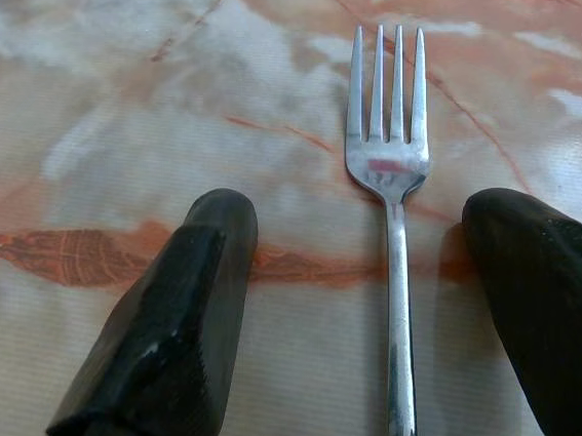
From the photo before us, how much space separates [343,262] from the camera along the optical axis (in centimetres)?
10.2

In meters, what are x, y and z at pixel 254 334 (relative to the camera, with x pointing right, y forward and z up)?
(-0.008, 0.094, -0.027)

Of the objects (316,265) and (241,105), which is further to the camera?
(241,105)

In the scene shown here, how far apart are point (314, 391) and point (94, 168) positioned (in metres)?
0.087

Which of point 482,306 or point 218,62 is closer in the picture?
point 482,306

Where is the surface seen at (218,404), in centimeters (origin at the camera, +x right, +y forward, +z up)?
(-1.3, 7.3, -3.3)

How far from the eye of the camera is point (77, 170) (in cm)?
12.0

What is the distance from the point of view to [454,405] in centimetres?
8.4

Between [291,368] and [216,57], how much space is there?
4.17 inches

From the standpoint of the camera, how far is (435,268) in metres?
0.100

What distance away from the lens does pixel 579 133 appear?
11.8cm

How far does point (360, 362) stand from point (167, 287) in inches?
1.88

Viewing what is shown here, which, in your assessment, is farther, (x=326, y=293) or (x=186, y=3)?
(x=186, y=3)

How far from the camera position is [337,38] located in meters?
0.144

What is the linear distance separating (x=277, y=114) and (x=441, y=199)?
2.18 inches

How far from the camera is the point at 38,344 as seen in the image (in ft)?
0.315

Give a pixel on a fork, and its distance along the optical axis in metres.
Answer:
(390, 221), 0.105 metres

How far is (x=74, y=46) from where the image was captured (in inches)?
5.85
